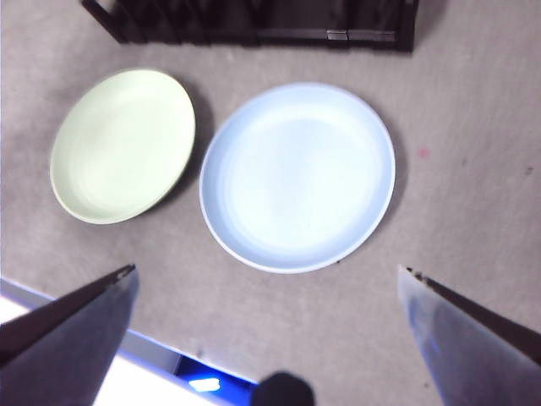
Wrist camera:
How far forward, along the gripper's axis, is the green plate seen at (123,144) from the tips of the jaws in cm? A rough figure will do. Return JSON.

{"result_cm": 36}

Fingertips to the blue plate seen at (298,175), what's the distance in cm? A rough figure will do. Return JSON.

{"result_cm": 27}

Do we move right or left to line up with the green plate seen at (123,144)? Return JSON.

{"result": "left"}

